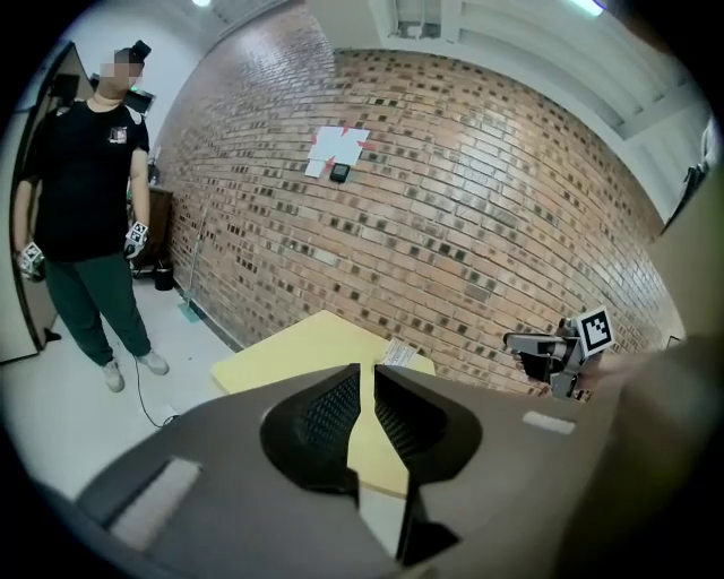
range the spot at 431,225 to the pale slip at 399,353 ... 54.5cm
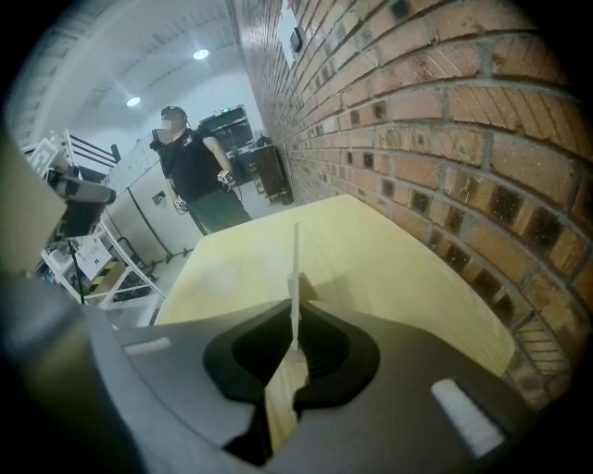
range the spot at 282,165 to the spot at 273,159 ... 18.2cm
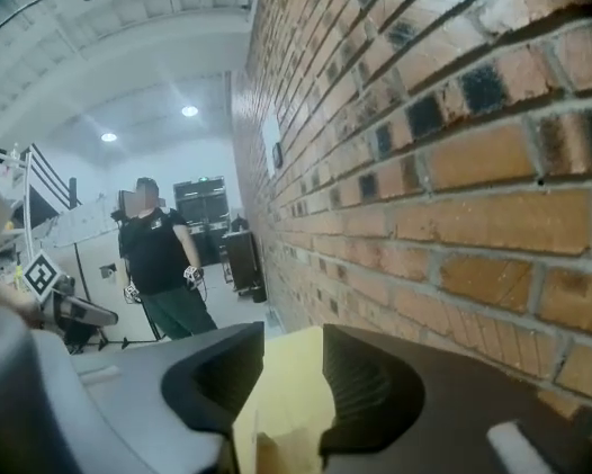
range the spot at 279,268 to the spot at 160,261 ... 86.4cm
